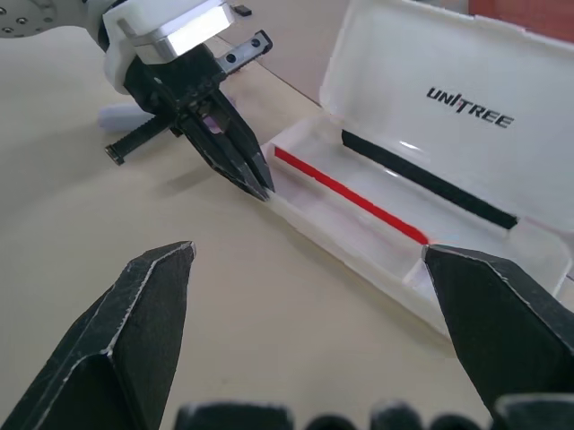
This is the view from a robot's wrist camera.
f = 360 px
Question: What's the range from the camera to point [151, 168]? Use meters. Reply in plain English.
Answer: Measured from the camera, point [151, 168] is 0.258 m away.

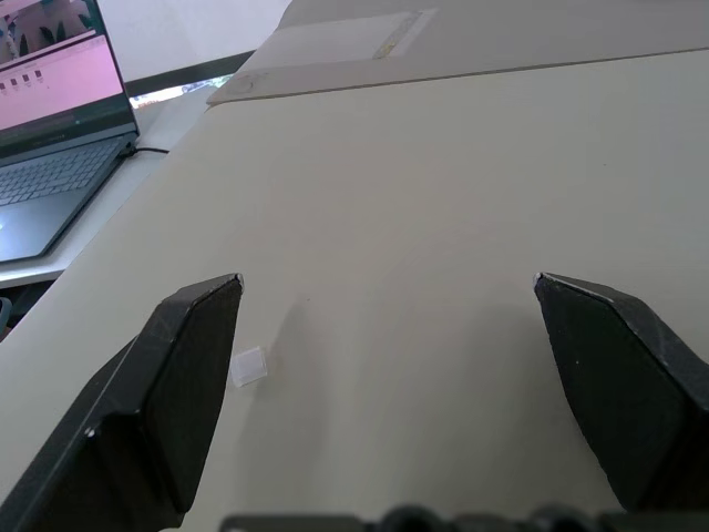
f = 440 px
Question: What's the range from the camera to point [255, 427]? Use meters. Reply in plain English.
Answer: Measured from the camera, point [255, 427] is 0.109 m away.

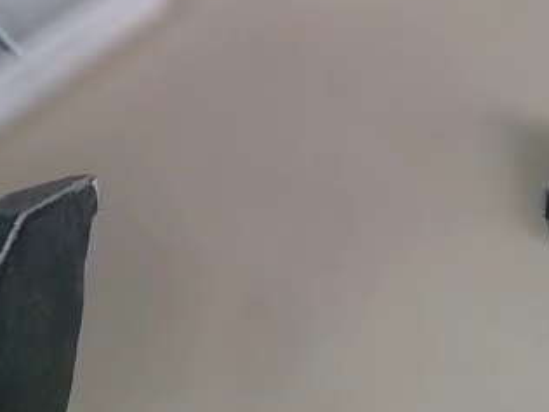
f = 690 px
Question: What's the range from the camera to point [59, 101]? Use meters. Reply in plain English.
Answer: Measured from the camera, point [59, 101] is 0.166 m away.

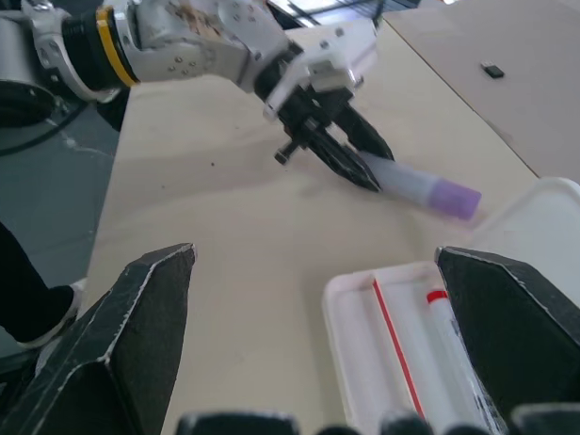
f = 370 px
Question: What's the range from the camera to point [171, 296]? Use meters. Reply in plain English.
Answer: Measured from the camera, point [171, 296] is 0.082 m away.

